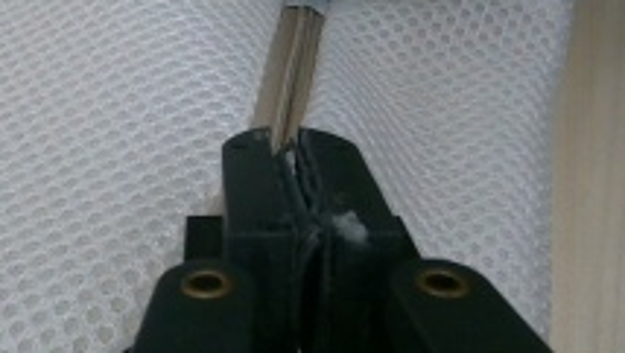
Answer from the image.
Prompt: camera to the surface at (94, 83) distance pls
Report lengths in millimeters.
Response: 158 mm.

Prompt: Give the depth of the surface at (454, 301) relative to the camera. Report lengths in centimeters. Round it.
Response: 7 cm.

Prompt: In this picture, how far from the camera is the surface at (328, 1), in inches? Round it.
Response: 7 in.

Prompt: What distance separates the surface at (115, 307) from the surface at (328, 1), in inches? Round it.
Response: 4 in.

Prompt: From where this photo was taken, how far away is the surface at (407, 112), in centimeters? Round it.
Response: 16 cm.

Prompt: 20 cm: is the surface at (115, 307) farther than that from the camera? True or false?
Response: False.

